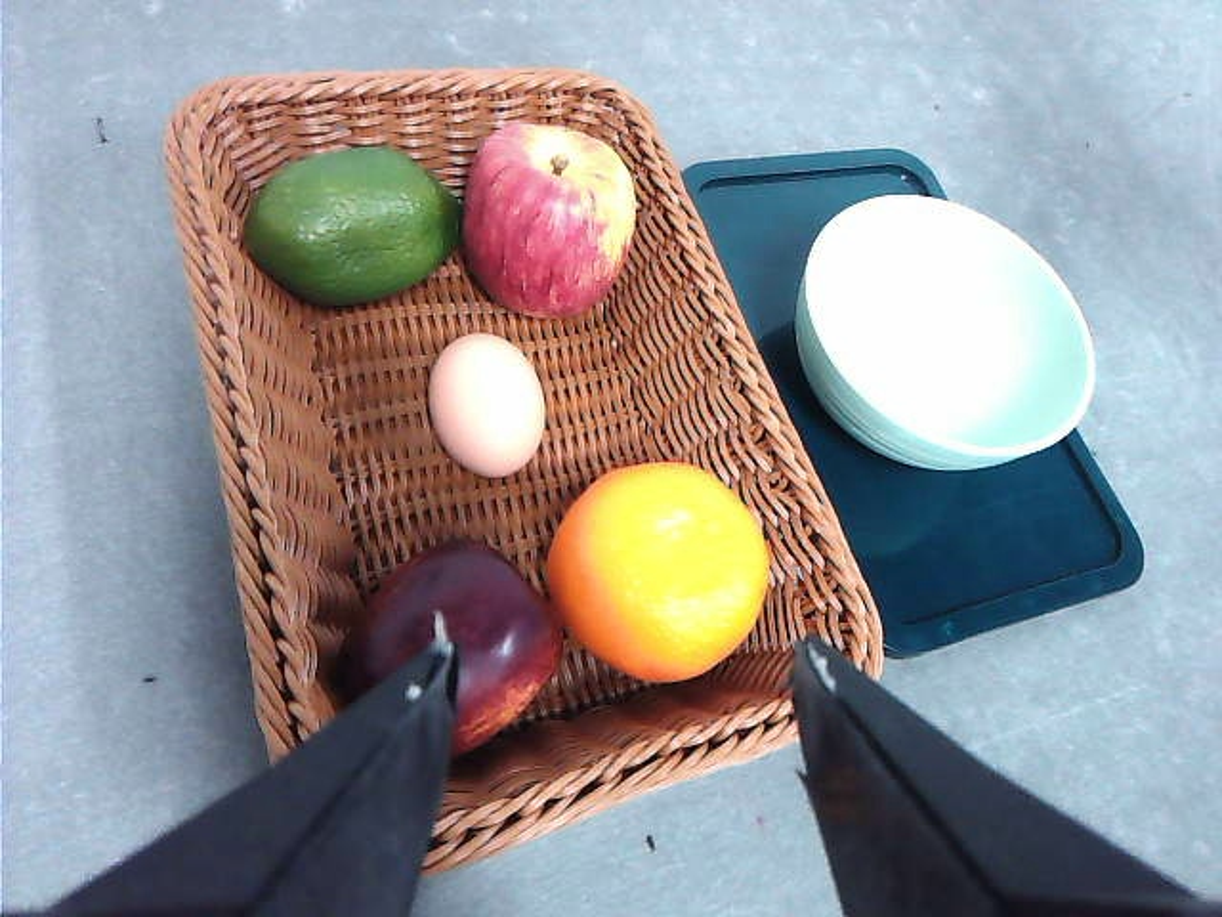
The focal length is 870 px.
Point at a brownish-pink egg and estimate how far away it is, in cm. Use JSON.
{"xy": [484, 400], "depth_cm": 32.0}
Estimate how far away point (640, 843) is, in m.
0.312
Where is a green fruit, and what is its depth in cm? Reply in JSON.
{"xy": [352, 222], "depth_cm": 32.7}
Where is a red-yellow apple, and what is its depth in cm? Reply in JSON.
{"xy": [552, 214], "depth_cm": 33.1}
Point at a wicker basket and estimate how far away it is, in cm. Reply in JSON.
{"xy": [247, 400], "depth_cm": 28.4}
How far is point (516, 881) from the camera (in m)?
0.297
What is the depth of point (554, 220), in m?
0.332
